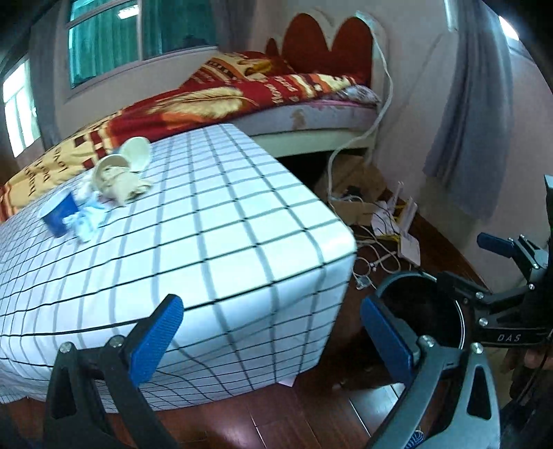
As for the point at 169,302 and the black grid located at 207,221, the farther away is the black grid located at 207,221.
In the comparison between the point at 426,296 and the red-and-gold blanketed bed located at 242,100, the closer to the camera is the point at 426,296.
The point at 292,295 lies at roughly 0.173 m from the camera.
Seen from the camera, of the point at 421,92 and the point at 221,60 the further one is the point at 221,60.
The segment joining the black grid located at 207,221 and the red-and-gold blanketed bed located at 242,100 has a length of 0.535 m.
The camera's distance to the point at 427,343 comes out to 0.059 m.
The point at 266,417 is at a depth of 0.372 m.
